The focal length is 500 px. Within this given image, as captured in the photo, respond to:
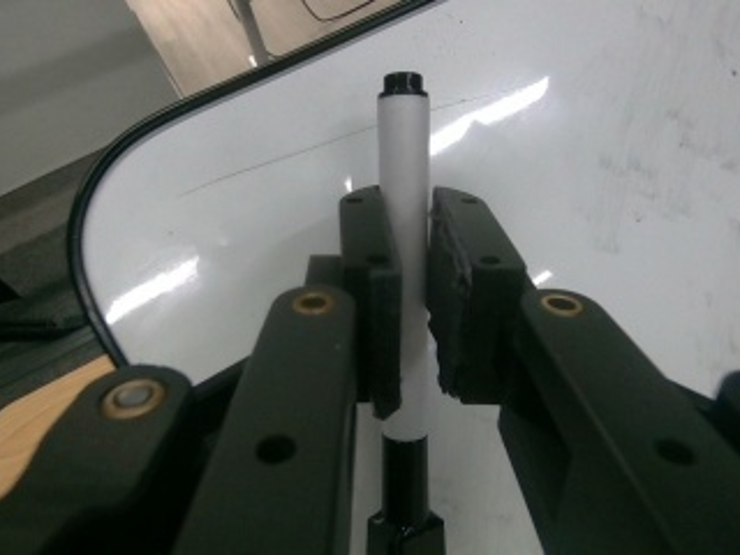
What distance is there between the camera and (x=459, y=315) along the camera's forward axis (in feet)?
0.283

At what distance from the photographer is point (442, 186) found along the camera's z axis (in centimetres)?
12.1

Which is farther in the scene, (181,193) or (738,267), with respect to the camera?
(738,267)

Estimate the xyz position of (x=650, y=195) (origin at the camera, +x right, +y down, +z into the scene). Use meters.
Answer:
(0.075, -0.022, 0.132)

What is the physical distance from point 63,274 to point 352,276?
146.7 centimetres

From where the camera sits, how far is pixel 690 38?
13.3 cm

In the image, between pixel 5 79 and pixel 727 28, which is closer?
pixel 727 28

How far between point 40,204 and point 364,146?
1.641 metres

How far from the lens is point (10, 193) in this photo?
1.473 metres

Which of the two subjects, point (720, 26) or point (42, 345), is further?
point (42, 345)

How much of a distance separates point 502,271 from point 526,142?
57 mm

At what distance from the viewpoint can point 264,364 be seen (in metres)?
0.066

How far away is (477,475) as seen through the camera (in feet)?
0.396

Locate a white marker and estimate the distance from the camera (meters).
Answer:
[405,174], 0.102 meters

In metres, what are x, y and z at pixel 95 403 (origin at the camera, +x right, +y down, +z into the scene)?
(-0.034, 0.016, 0.062)

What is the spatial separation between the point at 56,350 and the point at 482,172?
1403mm

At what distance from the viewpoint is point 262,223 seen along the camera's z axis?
0.114 metres

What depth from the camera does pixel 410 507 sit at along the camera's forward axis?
0.110 m
